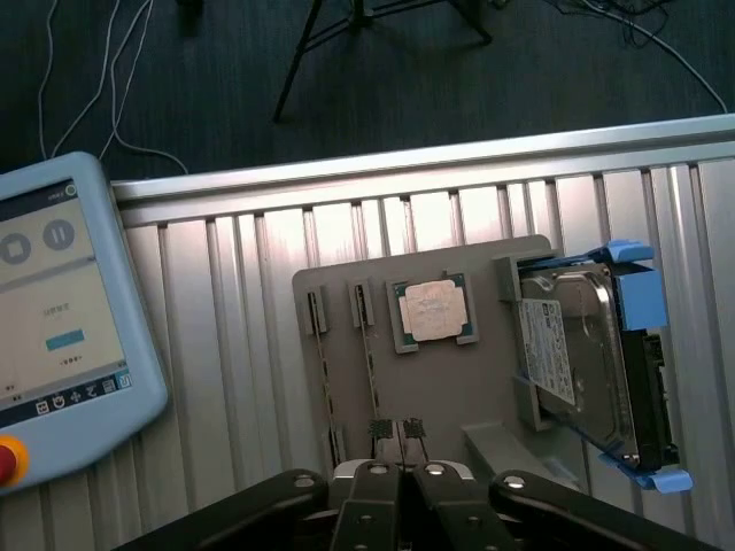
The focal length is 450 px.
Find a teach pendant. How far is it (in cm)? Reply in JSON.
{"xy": [56, 332], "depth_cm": 33.5}
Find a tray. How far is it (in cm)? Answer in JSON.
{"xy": [461, 390], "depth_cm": 35.5}
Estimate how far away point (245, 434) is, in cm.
36.3
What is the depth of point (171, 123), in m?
1.208
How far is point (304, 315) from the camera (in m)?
0.337
